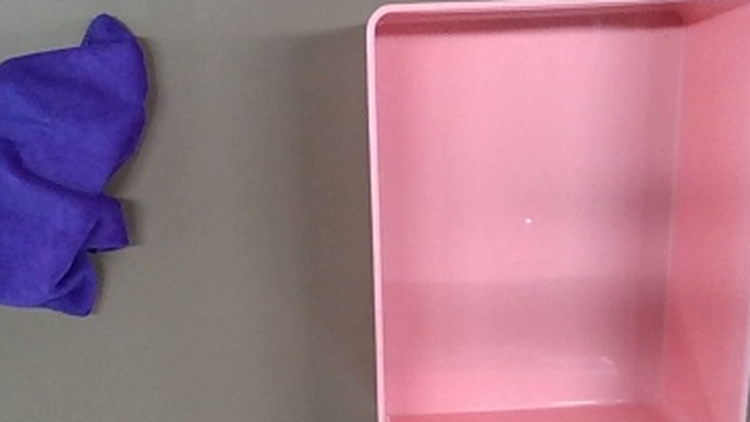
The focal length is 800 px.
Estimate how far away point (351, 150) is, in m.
0.569
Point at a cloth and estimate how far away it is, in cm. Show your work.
Location: (17, 146)
Edges: (10, 61), (84, 314)
Size in pixels = sqrt((84 - 10)**2 + (314 - 61)**2) = 264 px
Actual size ~ 18.9 cm
Distance = focal length * actual size / size in pixels = 800 * 18.9 / 264 = 57.3 cm
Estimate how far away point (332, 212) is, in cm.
57.9
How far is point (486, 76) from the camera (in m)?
0.554
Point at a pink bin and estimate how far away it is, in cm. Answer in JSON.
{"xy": [572, 146], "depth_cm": 56.5}
